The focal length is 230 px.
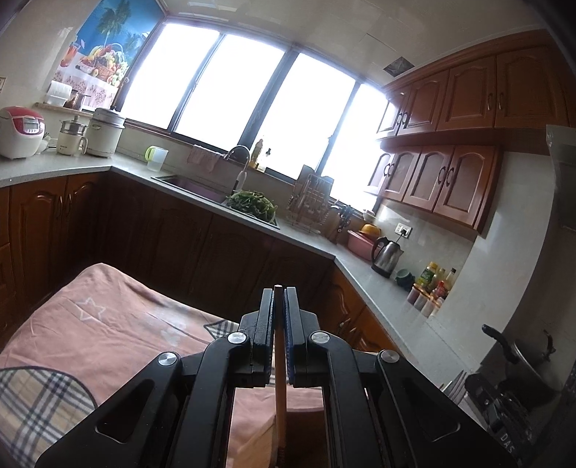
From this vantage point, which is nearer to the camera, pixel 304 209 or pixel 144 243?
pixel 144 243

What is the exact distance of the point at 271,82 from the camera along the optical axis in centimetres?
164.6

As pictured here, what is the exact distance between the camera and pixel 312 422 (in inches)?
6.05

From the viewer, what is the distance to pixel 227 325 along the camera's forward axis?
436 millimetres

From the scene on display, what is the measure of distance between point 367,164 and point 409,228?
71.2 centimetres

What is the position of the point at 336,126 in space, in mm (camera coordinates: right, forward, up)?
(440, 1823, 950)

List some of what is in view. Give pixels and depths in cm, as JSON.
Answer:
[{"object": "chopstick", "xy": [280, 400], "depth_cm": 11.2}]

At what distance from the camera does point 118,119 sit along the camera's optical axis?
1.007 meters

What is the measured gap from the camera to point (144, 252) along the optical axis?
1131mm

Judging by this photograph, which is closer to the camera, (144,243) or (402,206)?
(144,243)

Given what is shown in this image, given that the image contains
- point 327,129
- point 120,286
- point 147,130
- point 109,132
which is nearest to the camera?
point 120,286

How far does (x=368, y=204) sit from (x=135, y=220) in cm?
188.7

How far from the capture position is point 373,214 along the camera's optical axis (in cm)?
194.2

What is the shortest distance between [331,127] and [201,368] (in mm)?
2074

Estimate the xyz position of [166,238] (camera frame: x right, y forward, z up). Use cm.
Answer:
(-67.4, 113.1, -2.6)

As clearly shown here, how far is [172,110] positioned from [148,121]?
0.255 metres

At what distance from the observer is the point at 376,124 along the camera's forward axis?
171.2 centimetres

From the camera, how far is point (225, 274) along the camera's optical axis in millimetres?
1237
